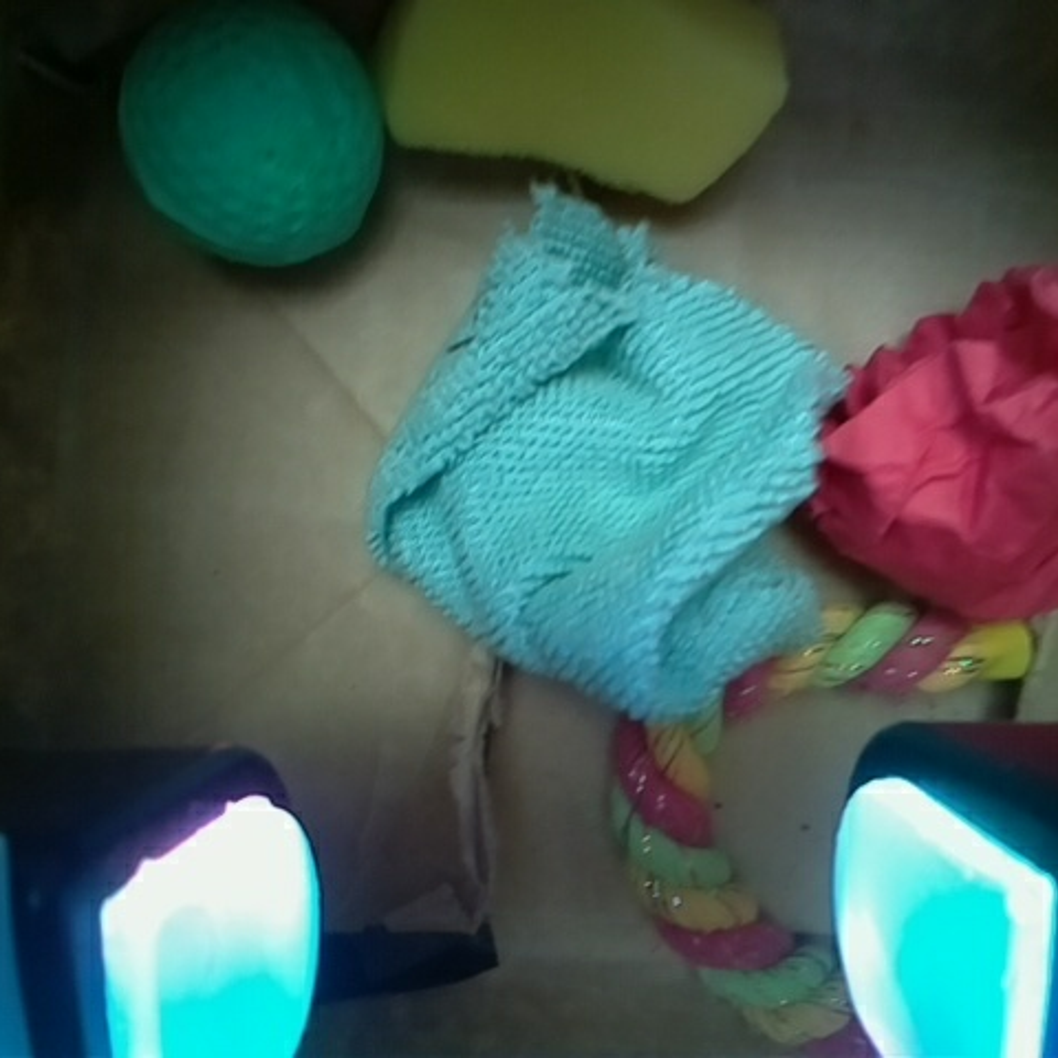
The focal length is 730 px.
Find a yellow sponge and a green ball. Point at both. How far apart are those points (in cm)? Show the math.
Yellow sponge: pixel (635, 93), depth ≈ 11.6 cm
Green ball: pixel (247, 104), depth ≈ 10.4 cm
Difference in the image plane ≈ 6.0 cm
Depth difference = 11.6 - 10.4 = 1.2 cm
Distance = sqrt(difference in the image plane^2 + depth difference^2) = sqrt(6.0^2 + 1.2^2) = 6.1 cm
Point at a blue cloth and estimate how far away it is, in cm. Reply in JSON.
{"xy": [596, 457], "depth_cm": 11.5}
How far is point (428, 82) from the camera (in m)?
0.115
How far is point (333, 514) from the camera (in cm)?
13.7
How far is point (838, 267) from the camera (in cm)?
14.2
